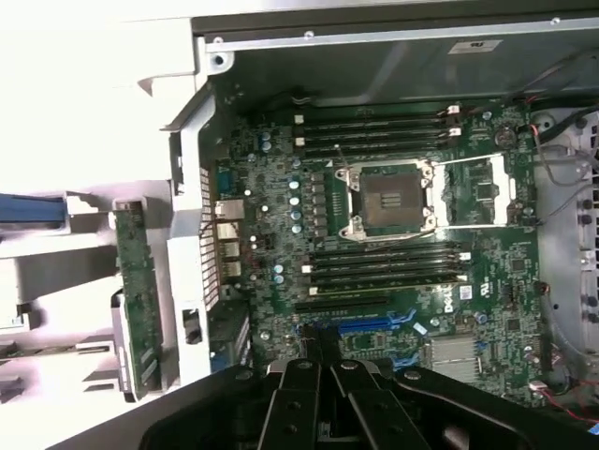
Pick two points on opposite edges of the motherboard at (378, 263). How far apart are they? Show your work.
True size ~ 24.4 cm
Edges: (371, 106), (383, 359)
Size in pixels = sqrt((383 - 371)**2 + (359 - 106)**2) = 253 px
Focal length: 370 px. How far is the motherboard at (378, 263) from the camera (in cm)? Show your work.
Distance from the camera = focal length * true size / size in pixels = 370 * 24.4 / 253 = 35.7 cm
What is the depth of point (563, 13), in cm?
20.4
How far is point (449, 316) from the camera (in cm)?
35.6
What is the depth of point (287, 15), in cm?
19.8
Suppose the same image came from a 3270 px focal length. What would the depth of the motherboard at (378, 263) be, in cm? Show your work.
Distance from the camera = focal length * true size / size in pixels = 3270 * 24.4 / 253 = 315.4 cm
